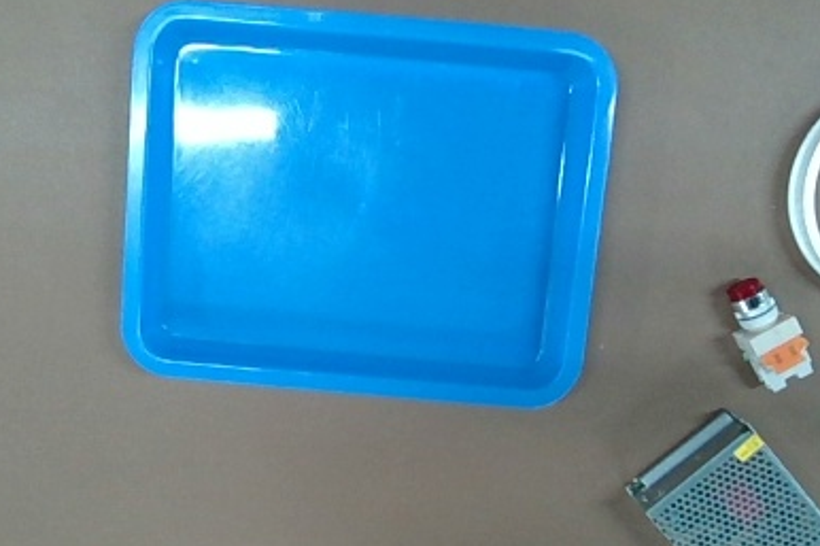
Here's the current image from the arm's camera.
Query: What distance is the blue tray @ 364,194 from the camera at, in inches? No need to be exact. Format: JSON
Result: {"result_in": 24}
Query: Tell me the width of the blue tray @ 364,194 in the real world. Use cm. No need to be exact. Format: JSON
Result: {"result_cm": 33}
